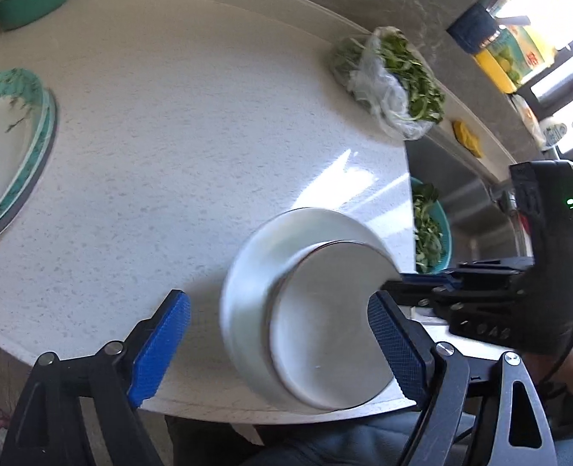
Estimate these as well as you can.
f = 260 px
the depth at point (153, 23)? [meters] A rough figure will do.
0.26 metres
Would you say point (123, 237) or the bowl at (329, 334) is farther from the camera?
point (123, 237)
Check which of point (314, 393) and point (281, 142) is farther from the camera.
point (281, 142)
Distance of point (232, 398) from the lens? [meters] A rough figure will do.
0.19 metres
How far is point (281, 329) from where the picture was taken? [meters] A rough figure will do.
0.14 metres
